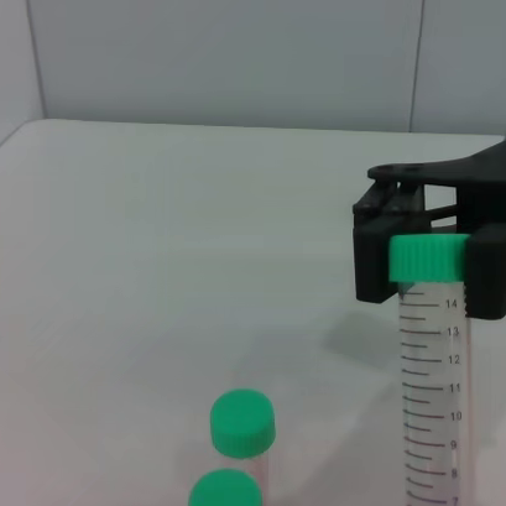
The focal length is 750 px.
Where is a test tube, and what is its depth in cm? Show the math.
Position in the image: (243, 413)
Edge pixels: (215, 448), (269, 448)
Span in pixels = 269 - 215 = 54 px
Physical span ≈ 1.6 cm
Distance = focal length · physical span / span in pixels = 750 · 1.6 / 54 = 22.2 cm
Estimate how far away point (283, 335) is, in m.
0.455
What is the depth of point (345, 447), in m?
0.379
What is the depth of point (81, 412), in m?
0.397
